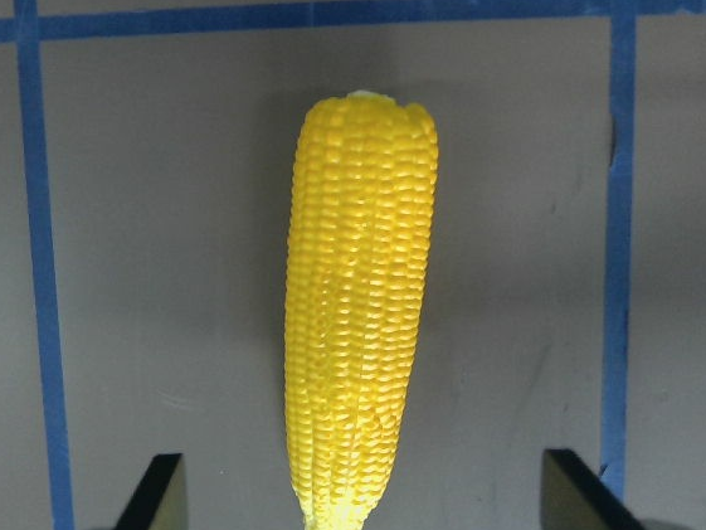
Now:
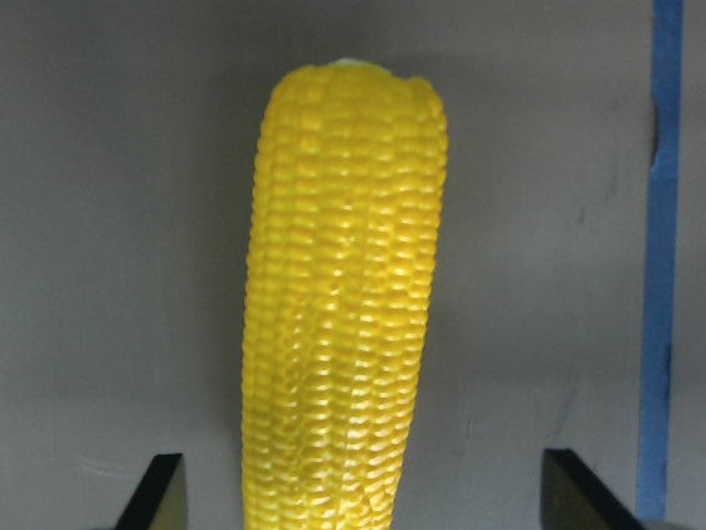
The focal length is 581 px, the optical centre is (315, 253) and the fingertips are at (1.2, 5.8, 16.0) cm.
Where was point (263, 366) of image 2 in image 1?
[300, 319]
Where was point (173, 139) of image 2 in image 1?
[230, 149]
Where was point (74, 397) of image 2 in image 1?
[157, 347]
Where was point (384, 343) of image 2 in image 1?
[389, 301]
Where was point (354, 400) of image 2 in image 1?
[366, 342]
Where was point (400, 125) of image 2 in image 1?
[399, 141]
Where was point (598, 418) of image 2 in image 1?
[568, 369]
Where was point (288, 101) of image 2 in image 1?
[317, 124]
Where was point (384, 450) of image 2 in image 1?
[390, 381]
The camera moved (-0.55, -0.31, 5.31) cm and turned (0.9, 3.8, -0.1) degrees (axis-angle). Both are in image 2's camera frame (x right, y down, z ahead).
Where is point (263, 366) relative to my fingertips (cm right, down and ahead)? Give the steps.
Match in image 1: (300, 319)
Lens distortion: small
With the camera's turn undone = (300, 319) rotated by (-0.9, -3.8, 0.1) degrees = (261, 328)
Disparity in y = 328 − 366 = -38 px
Pixels from centre = 328 − 253 = 75 px
Depth = (focal length × move down − pixels from centre × move ahead) ÷ disparity = (581 × (-0.31) − 75 × 5.31) ÷ (-38) = (-180.11 − 398.25) ÷ (-38) = -578.36 ÷ (-38) = 15.2 cm
Right of the camera = (x − centre x) × depth ÷ focal length = (263 − 315) × 15.2 ÷ 581 = -1.4 cm
Down from the camera = (y − centre y) × depth ÷ focal length = (366 − 253) × 15.2 ÷ 581 = 3.0 cm
From the fingertips = (right, down, depth) − fingertips = (-1.4, 3.0, 15.2) − (1.2, 5.8, 16.0) = (-2.6, -2.8, -0.8) cm
Would the fingertips close on that exact spot? no
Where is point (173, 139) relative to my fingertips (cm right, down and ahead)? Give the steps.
Match in image 1: (230, 149)
Lens distortion: small
With the camera's turn undone = (230, 149) rotated by (-0.9, -3.8, 0.1) degrees = (191, 157)
Disparity in x = 191 − 173 = 18 px
Pixels from centre = 191 − 315 = -124 px
Depth = (focal length × move right − pixels from centre × move ahead) ÷ disparity = (581 × (-0.55) − (-124) × 5.31) ÷ 18 = (-319.55 − (-658.44)) ÷ 18 = 338.89 ÷ 18 = 18.8 cm
Right of the camera = (x − centre x) × depth ÷ focal length = (173 − 315) × 18.8 ÷ 581 = -4.6 cm
Down from the camera = (y − centre y) × depth ÷ focal length = (139 − 253) × 18.8 ÷ 581 = -3.7 cm
From the fingertips = (right, down, depth) − fingertips = (-4.6, -3.7, 18.8) − (1.2, 5.8, 16.0) = (-5.8, -9.5, 2.8) cm
Would the fingertips close on that exact spot? no
